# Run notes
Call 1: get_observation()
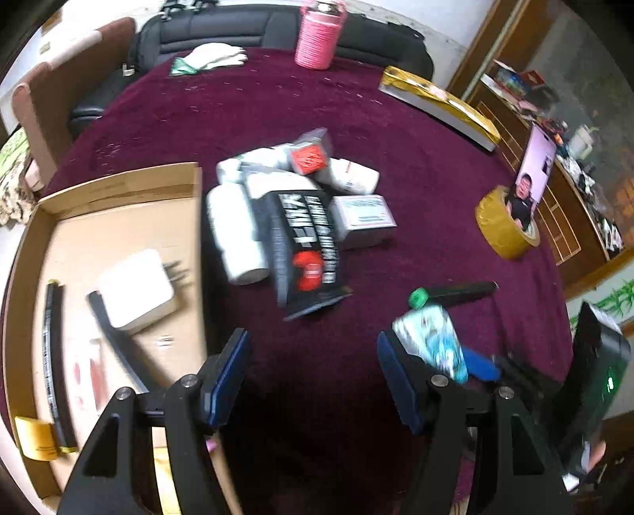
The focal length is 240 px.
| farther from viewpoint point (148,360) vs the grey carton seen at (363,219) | The grey carton seen at (363,219). |
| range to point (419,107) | 399 millimetres. |
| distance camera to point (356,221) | 190 millimetres. |
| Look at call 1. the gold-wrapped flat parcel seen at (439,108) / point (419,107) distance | 45 millimetres. |
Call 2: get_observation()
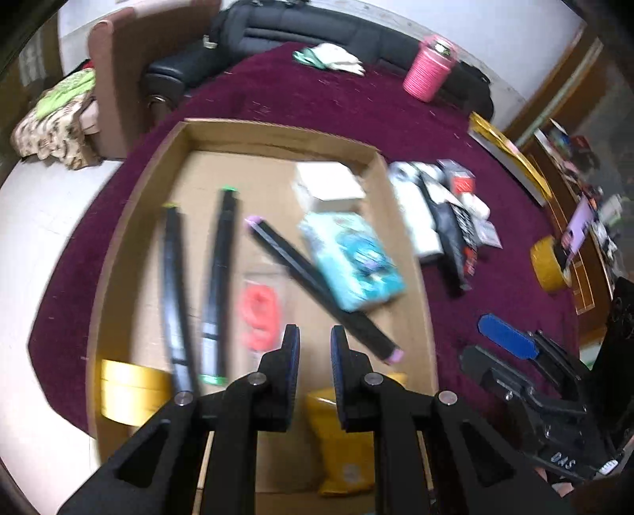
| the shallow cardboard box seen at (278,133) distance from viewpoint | 204 millimetres. |
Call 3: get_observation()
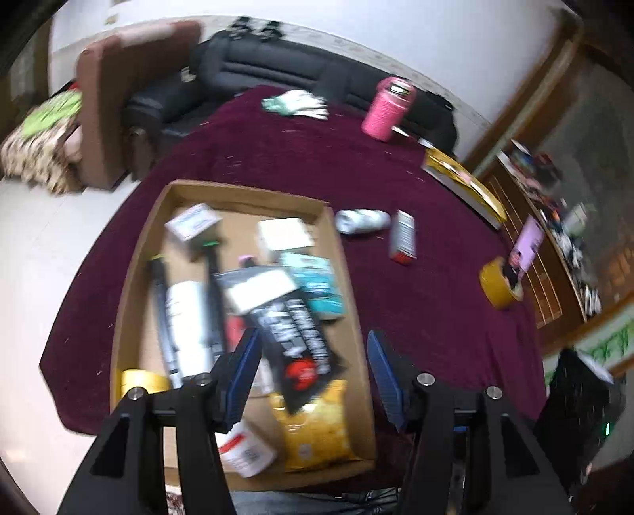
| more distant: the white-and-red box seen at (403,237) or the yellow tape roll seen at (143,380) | The white-and-red box. |
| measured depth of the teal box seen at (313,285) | 240 millimetres. |
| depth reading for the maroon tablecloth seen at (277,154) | 398 millimetres. |
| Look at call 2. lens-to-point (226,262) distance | 154 millimetres. |
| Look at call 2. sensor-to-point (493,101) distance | 1029 millimetres. |
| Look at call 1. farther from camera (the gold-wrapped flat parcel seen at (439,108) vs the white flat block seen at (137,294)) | The gold-wrapped flat parcel. |
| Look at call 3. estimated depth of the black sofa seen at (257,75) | 1097 millimetres. |
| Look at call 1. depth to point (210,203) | 179 millimetres. |
